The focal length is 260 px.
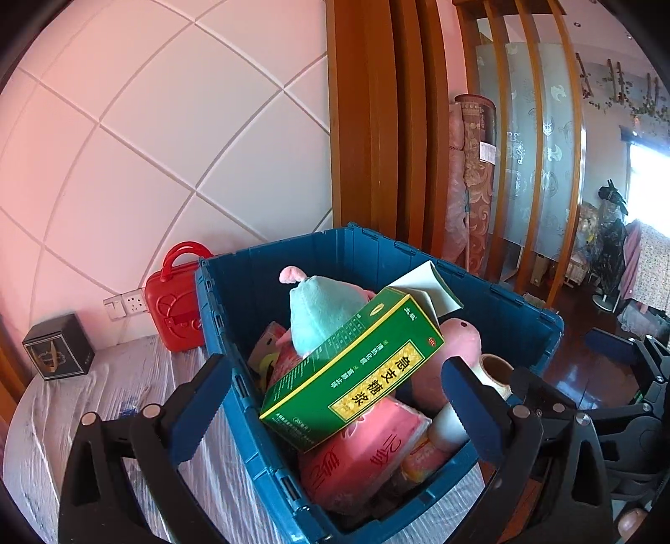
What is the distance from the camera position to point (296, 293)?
24.8 cm

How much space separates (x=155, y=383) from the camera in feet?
1.766

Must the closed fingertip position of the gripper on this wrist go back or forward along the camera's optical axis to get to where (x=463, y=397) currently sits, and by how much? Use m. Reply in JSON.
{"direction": "back", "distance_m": 0.044}

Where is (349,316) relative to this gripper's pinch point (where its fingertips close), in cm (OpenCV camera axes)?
(1.6, -0.3, 11.1)

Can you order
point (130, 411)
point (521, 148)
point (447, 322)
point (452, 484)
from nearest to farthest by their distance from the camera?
point (452, 484) < point (447, 322) < point (130, 411) < point (521, 148)

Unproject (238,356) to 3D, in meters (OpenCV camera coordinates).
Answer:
(-0.103, 0.082, 0.261)

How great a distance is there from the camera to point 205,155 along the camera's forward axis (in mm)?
617

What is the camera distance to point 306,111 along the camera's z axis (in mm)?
700

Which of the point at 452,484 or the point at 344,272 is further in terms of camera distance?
the point at 344,272

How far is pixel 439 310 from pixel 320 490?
0.178 metres

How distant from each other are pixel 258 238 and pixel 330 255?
27.9cm

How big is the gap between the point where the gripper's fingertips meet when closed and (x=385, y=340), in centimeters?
6.6

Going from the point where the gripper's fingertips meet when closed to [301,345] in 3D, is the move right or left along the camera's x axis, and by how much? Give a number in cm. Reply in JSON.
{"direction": "left", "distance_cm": 3.0}

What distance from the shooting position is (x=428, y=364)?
0.241 meters

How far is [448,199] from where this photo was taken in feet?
3.110

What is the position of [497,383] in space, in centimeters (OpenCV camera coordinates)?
(12.9, 8.0, 16.1)

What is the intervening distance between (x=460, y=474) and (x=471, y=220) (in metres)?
1.130

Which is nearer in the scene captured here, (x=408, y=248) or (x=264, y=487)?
(x=264, y=487)

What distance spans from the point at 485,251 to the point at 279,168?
1.120 meters

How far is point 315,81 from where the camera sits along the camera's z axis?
661 millimetres

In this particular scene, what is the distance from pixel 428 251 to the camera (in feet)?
3.348

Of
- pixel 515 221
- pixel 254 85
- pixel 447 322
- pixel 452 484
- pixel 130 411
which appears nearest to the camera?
pixel 452 484

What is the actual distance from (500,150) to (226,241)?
1.296 meters

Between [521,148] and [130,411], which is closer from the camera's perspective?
[130,411]

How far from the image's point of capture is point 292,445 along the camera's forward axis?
189 mm

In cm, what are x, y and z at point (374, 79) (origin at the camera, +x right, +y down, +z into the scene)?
(13.2, -63.6, 61.5)

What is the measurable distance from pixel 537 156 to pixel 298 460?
1.384m
